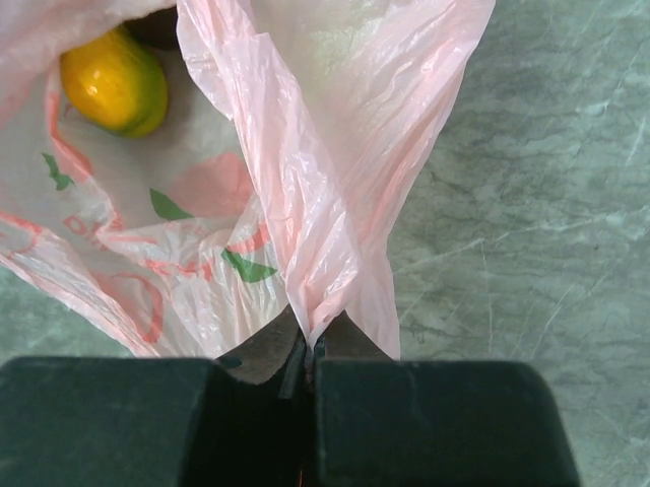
The bag at 316,203 has a depth from the camera of 12.6 centimeters.
Point 103,160 has a depth from the camera of 28.0 centimeters.
Point 482,222 has a depth from the camera of 24.6 centimeters.
Point 411,282 has a depth from the camera of 25.6 centimeters.
The yellow-green fruit at 115,83 has a depth from the camera of 26.0 centimeters.
